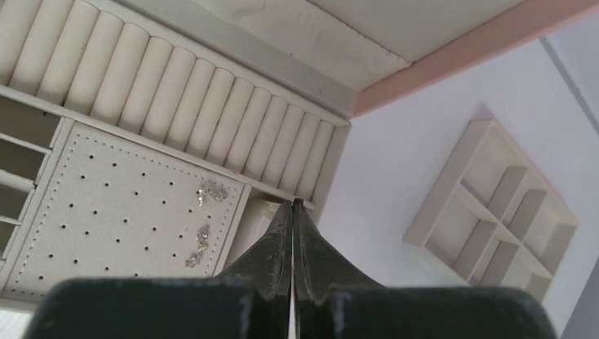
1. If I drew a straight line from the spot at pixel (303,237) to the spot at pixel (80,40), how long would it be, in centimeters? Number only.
17.6
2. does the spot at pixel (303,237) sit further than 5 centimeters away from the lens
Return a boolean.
true
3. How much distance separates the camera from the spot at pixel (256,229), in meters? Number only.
0.221
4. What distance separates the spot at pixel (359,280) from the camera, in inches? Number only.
3.1
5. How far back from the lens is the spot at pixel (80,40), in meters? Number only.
0.192
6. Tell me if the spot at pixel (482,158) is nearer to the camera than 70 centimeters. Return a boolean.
true
